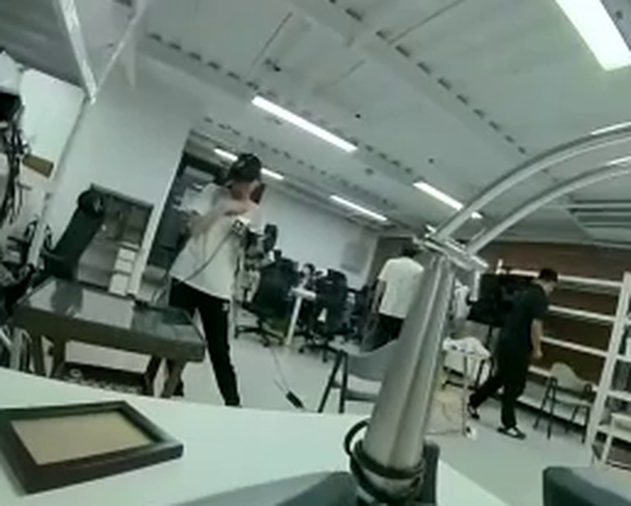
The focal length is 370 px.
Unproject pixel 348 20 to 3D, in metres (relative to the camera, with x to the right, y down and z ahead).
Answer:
(0.150, -1.735, 2.591)

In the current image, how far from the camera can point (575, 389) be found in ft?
10.358

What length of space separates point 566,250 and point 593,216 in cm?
108.5

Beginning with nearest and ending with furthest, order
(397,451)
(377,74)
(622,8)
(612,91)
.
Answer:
(397,451) < (622,8) < (612,91) < (377,74)

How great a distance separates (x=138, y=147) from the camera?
191.33 inches

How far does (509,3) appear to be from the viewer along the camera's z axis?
183.6 cm

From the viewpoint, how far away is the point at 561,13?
5.546ft

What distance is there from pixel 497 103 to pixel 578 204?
6.496 feet

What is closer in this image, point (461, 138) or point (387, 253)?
point (461, 138)

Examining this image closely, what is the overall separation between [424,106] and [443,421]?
3.033 meters

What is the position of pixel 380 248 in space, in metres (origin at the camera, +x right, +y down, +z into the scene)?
(0.987, -0.084, 5.742)

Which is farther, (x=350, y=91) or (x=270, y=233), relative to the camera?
(x=350, y=91)

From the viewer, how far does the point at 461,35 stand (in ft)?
7.600

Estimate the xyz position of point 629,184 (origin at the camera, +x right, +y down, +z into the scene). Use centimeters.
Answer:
(320.3, -82.5, 291.2)

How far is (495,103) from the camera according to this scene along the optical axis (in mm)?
2905

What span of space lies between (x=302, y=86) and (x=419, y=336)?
4238 mm

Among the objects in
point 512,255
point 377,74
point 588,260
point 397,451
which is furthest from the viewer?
point 512,255

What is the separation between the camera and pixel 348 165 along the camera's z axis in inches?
215.32

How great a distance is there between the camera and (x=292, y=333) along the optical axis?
16.836ft

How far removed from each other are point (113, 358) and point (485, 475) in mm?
2283

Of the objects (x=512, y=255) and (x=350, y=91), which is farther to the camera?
(x=512, y=255)

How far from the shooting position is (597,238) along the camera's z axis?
392.8 cm

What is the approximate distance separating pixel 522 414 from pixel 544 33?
386.8 centimetres
